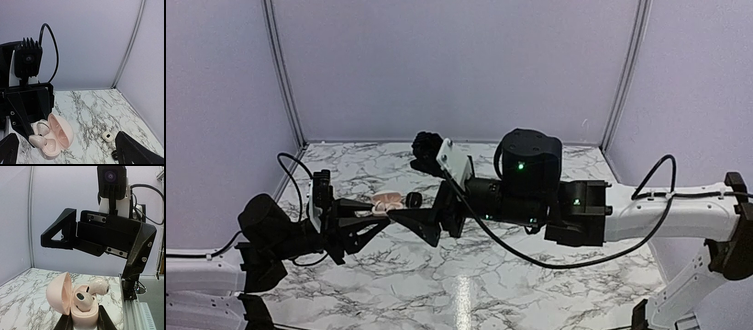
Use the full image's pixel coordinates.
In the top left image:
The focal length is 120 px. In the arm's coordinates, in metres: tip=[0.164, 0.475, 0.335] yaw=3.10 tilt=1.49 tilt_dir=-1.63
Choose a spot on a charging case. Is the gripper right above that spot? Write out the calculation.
Charging case: at (57, 137)
Where the gripper would land: (62, 153)
Gap right in the image ≈ -0.007 m
Gap up in the image ≈ 0.018 m
Image right, in the arm's axes = (cos(yaw), sin(yaw)) = (cos(3.10), sin(3.10)) = (-0.999, 0.042)
Image up, in the arm's axes = (-sin(yaw), cos(yaw)) = (-0.042, -0.999)
Move = gap right × image right + gap up × image up = -0.007 × (-0.999, 0.042) + 0.018 × (-0.042, -0.999) = (0.006, -0.018) m
Target = tip + move = (0.164, 0.475) + (0.006, -0.018) = (0.170, 0.457) m
Length of the move = √(0.006² + (-0.018)²) = 0.019 m
Lined up (within 0.02 m)? 0.019 < 0.02, so yes
